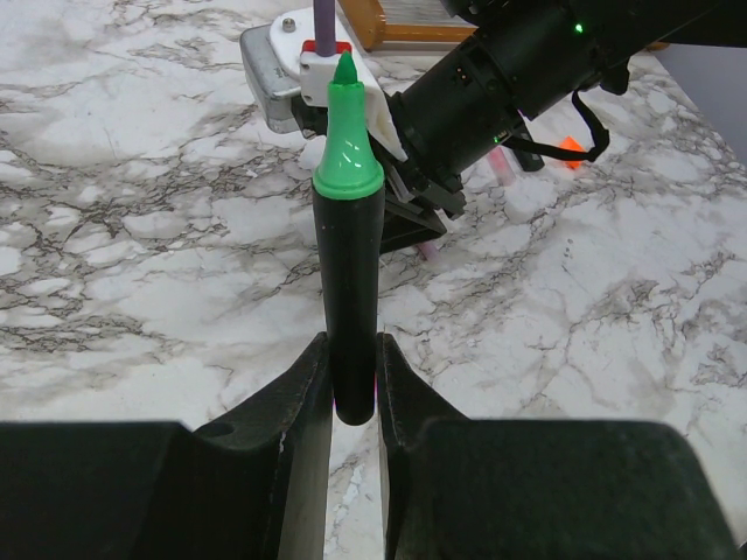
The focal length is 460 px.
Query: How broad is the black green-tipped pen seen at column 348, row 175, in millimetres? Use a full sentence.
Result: The width across the black green-tipped pen seen at column 348, row 175 works out to 14 millimetres.
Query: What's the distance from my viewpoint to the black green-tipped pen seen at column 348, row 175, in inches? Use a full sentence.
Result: The camera is separated from the black green-tipped pen seen at column 348, row 175 by 3.8 inches.
